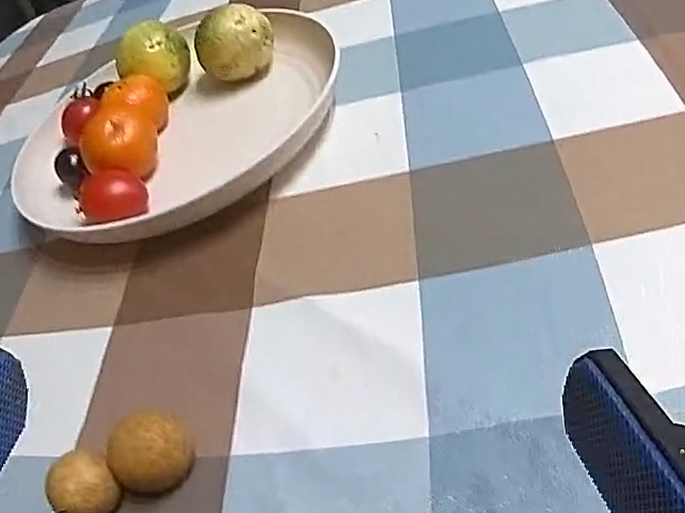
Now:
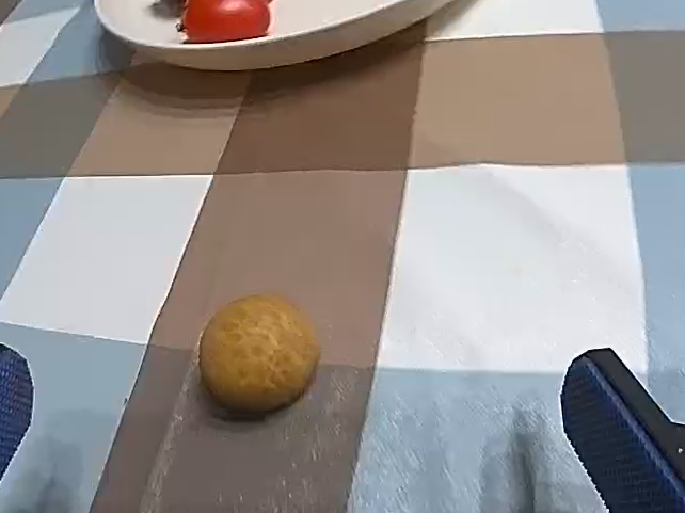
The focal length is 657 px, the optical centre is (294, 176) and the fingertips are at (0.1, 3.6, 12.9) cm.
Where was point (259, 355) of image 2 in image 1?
[150, 451]
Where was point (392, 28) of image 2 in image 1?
[240, 193]
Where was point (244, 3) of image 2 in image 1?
[126, 186]
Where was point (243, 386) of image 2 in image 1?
[140, 474]
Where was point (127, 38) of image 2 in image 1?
[38, 224]
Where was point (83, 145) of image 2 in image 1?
[14, 309]
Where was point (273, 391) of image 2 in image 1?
[161, 478]
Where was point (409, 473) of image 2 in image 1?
out of view
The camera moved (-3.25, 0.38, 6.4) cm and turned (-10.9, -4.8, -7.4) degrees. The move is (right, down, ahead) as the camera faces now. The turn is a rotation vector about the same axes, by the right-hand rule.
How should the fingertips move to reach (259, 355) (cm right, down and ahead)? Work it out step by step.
Match in image 1: (150, 451)
Lens distortion: too large to triangulate
Estimated depth ≈ 14.2 cm
Right of the camera = (x − centre x) × depth / focal length = (259 − 294) × 14.2 / 657 = -0.8 cm
Down from the camera = (y − centre y) × depth / focal length = (355 − 176) × 14.2 / 657 = 3.9 cm
Offset = (right, down, depth) − fingertips = (-0.8, 3.9, 14.2) − (0.1, 3.6, 12.9) = (-0.9, 0.3, 1.3) cm
If I closed now, would that point be between the fingertips? maybe
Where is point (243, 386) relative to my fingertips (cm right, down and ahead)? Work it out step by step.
Match in image 1: (140, 474)
Lens distortion: too large to triangulate
Estimated depth ≈ 14.3 cm
Right of the camera = (x − centre x) × depth / focal length = (243 − 294) × 14.3 / 657 = -1.1 cm
Down from the camera = (y − centre y) × depth / focal length = (386 − 176) × 14.3 / 657 = 4.6 cm
Offset = (right, down, depth) − fingertips = (-1.1, 4.6, 14.3) − (0.1, 3.6, 12.9) = (-1.2, 1.0, 1.4) cm
If I closed now, would that point be between the fingertips? maybe
